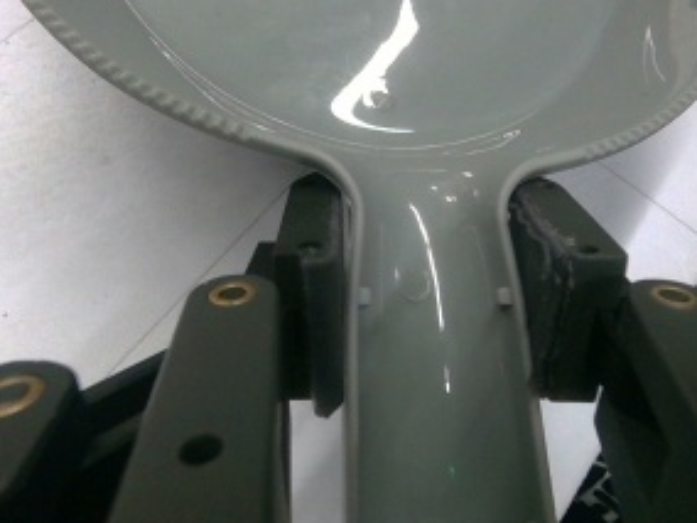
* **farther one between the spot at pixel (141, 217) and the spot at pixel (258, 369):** The spot at pixel (141, 217)
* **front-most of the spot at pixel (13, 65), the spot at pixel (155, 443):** The spot at pixel (155, 443)
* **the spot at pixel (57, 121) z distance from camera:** 0.151m
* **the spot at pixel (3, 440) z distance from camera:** 0.055m
